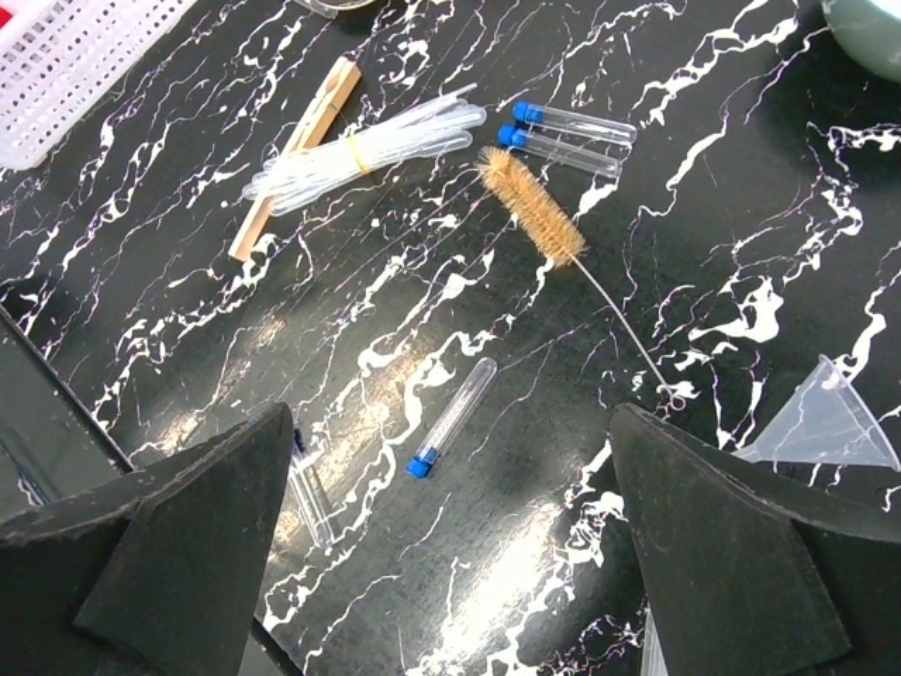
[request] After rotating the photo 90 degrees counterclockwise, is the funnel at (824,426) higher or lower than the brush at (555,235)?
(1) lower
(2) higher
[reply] 2
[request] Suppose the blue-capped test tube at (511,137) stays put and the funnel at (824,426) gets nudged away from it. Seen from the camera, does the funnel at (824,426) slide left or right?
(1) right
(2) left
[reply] 1
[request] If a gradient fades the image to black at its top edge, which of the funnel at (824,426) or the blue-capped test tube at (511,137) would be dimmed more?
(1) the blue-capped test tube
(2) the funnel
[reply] 1
